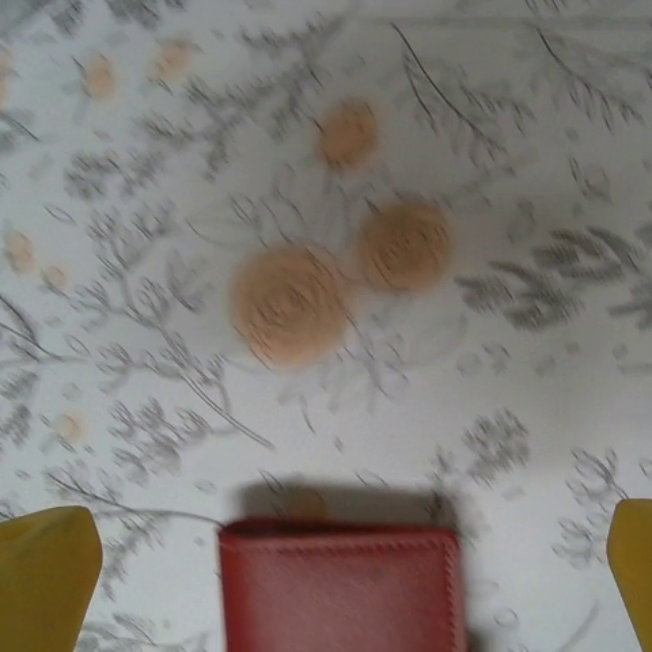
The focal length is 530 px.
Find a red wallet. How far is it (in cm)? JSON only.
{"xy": [309, 584], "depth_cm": 15.6}
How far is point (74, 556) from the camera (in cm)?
8.7
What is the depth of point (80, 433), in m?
0.191
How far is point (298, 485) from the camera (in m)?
0.172
